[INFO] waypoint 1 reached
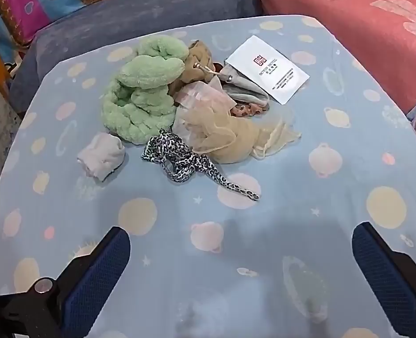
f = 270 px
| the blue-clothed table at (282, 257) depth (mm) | 254 |
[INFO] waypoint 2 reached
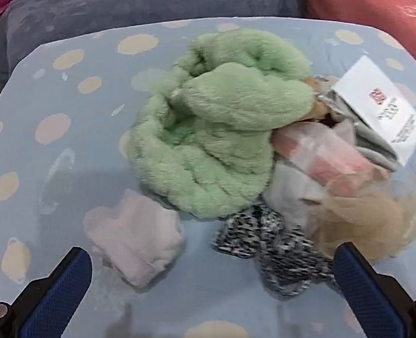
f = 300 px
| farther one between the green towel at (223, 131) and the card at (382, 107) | card |
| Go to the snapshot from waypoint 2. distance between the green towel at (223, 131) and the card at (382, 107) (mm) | 184 |
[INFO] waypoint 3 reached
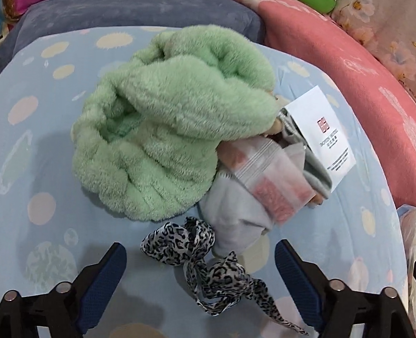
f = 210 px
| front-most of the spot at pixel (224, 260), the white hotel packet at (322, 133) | spot at pixel (224, 260) |
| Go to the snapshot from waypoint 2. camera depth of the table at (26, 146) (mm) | 288 |
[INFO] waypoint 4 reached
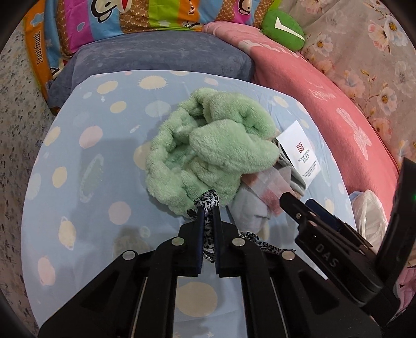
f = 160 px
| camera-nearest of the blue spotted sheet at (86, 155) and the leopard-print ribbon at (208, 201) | leopard-print ribbon |
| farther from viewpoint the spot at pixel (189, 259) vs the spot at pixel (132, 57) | spot at pixel (132, 57) |
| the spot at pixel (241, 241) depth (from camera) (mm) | 71 |
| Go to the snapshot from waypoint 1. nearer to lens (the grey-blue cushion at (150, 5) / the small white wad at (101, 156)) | small white wad |
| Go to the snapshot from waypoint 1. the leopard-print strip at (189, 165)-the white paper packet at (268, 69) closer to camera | leopard-print strip |
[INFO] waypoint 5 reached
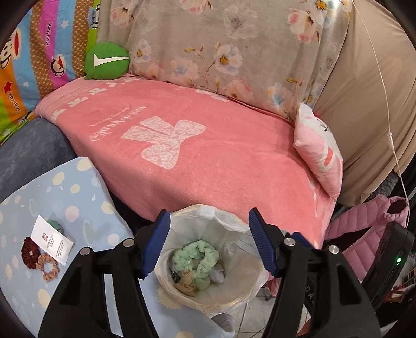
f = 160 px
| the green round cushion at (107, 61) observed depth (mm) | 751 |
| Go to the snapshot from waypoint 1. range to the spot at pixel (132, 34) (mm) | 649 |
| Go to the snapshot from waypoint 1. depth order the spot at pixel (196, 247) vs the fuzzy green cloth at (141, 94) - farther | fuzzy green cloth at (141, 94) |
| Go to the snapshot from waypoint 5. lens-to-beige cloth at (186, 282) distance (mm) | 367 |
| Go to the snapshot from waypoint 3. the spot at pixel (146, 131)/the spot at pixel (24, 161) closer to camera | spot at pixel (146, 131) |
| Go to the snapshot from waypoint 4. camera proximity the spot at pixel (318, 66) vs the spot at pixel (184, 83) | spot at pixel (184, 83) |
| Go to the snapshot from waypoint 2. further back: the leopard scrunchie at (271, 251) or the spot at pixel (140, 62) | spot at pixel (140, 62) |
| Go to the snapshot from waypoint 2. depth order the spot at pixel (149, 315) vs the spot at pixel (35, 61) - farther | spot at pixel (35, 61) |
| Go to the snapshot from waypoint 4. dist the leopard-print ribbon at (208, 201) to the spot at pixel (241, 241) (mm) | 65 |
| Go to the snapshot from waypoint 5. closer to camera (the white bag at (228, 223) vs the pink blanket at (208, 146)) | white bag |
